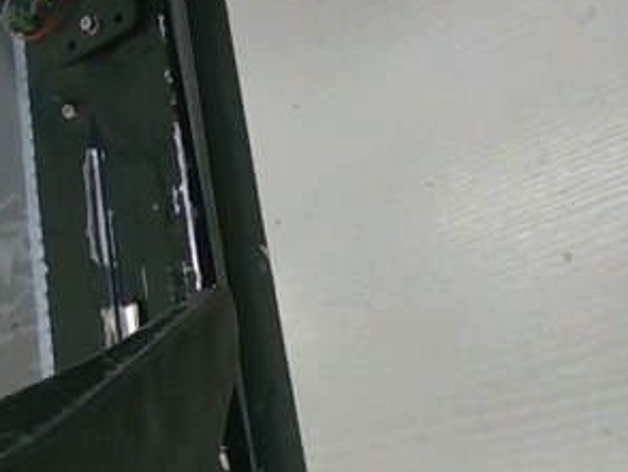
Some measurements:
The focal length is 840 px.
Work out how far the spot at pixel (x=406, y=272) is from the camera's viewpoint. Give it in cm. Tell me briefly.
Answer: Maybe 38.2 cm.
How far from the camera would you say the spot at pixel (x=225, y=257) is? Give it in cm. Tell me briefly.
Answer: The spot at pixel (x=225, y=257) sits about 46.3 cm away.
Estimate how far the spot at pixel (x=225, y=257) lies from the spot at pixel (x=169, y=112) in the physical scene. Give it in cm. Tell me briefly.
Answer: Somewhere around 9.0 cm.
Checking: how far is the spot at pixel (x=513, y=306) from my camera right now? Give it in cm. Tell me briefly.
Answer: Roughly 34.8 cm from the viewpoint.
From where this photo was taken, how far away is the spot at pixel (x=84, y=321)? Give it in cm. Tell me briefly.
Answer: 49.8 cm or so.
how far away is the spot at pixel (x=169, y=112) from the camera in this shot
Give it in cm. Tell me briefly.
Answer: 48.4 cm.
